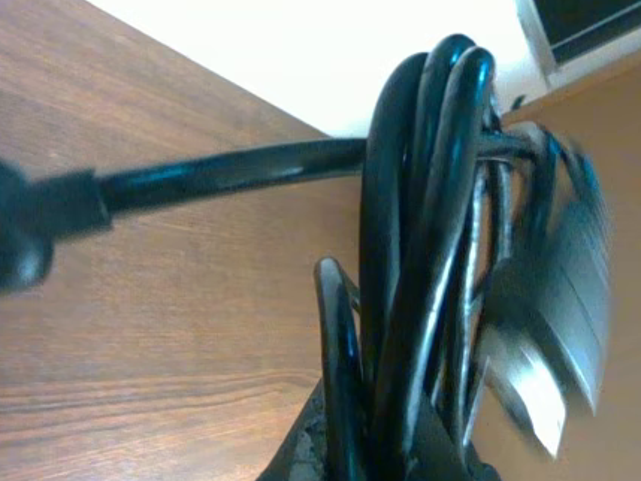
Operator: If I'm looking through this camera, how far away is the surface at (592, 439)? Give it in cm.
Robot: approximately 76.2 centimeters
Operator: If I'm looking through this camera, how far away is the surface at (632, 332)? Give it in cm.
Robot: approximately 74.9 centimeters
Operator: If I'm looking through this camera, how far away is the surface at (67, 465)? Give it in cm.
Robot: approximately 36.4 centimeters
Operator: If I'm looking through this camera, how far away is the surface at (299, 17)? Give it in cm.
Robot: approximately 60.0 centimeters
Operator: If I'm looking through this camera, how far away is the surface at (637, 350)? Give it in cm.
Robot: approximately 74.1 centimeters
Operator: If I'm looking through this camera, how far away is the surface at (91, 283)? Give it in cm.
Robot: approximately 42.6 centimeters
